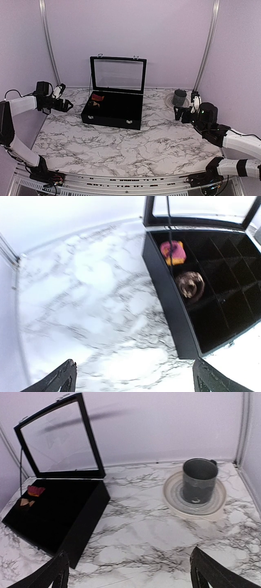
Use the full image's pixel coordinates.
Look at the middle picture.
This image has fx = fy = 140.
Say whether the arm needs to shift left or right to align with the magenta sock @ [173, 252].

right

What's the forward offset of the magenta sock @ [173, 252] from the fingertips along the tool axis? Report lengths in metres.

0.175 m

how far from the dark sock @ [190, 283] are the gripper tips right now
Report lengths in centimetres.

15.2 cm

